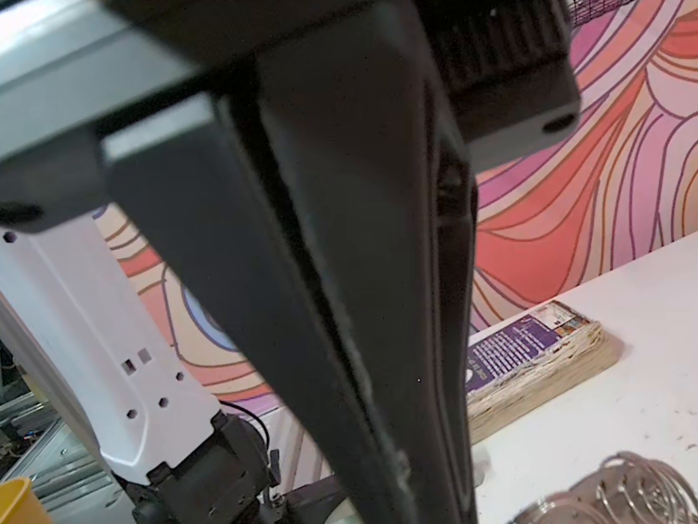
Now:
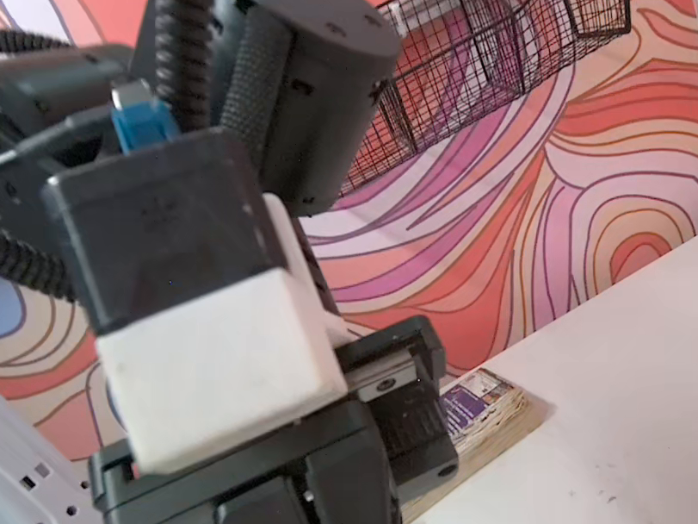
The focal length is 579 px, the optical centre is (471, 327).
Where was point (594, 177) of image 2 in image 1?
[697, 107]
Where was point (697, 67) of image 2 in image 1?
out of view
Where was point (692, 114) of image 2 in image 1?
out of view
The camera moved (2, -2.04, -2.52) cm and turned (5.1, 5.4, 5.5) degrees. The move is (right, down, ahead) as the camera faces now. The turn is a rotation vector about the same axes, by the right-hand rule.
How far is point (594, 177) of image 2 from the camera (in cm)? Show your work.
Same point in image 1: (697, 107)
Lens distortion: small, but non-square pixels can throw off triangulation
Depth ≈ 74.1 cm
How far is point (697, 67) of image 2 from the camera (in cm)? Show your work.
Same point in image 1: out of view, so can't triangulate
Depth ≈ 73.7 cm
